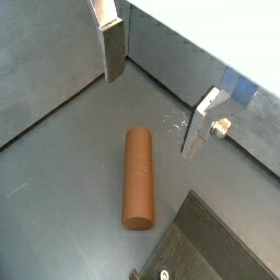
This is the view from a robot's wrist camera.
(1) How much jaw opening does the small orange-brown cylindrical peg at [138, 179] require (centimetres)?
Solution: 3.7 cm.
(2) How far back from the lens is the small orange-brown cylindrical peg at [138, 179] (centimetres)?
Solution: 21.2 cm.
